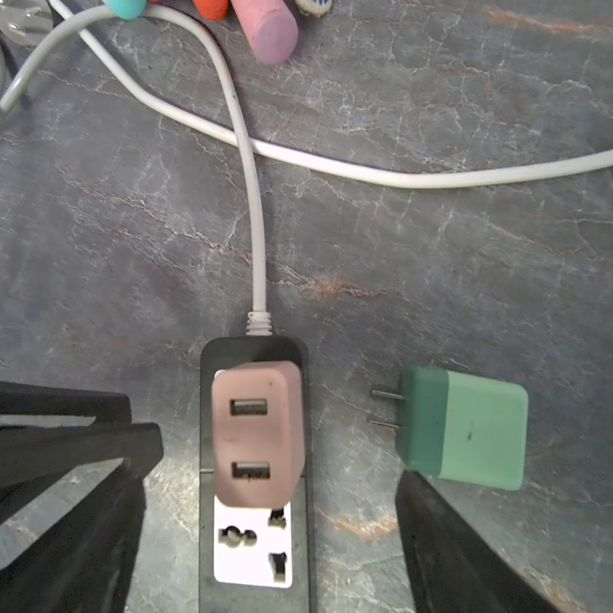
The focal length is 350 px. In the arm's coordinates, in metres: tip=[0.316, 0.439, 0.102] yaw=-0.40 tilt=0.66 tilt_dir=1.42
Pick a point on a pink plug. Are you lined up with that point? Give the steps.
Pink plug: pixel (257, 432)
Spot straight below the gripper: (272, 475)
Offset right in the image ≈ -0.005 m
Offset up in the image ≈ 0.012 m
Image right, in the arm's axes = (cos(yaw), sin(yaw)) = (cos(-0.40), sin(-0.40)) = (0.921, -0.389)
Image up, in the arm's axes = (-sin(yaw), cos(yaw)) = (0.389, 0.921)
Move = offset right * image right + offset up * image up = -0.005 * (0.921, -0.389) + 0.012 * (0.389, 0.921) = (0.000, 0.013) m
Target = tip + move = (0.316, 0.439) + (0.000, 0.013) = (0.316, 0.452) m
Distance to move = sqrt(0.000^2 + 0.013^2) = 0.013 m
Lined up (within 0.02 m)? 0.013 < 0.02, so yes
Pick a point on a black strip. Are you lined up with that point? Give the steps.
Black strip: pixel (252, 349)
Spot straight below the gripper: (272, 475)
Offset right in the image ≈ -0.016 m
Offset up in the image ≈ 0.038 m
Image right, in the arm's axes = (cos(yaw), sin(yaw)) = (cos(-0.40), sin(-0.40)) = (0.921, -0.389)
Image up, in the arm's axes = (-sin(yaw), cos(yaw)) = (0.389, 0.921)
Move = offset right * image right + offset up * image up = -0.016 * (0.921, -0.389) + 0.038 * (0.389, 0.921) = (0.000, 0.041) m
Target = tip + move = (0.316, 0.439) + (0.000, 0.041) = (0.316, 0.480) m
Distance to move = sqrt(0.000^2 + 0.041^2) = 0.041 m
Lined up (within 0.02 m)? 0.041 >= 0.02, so no
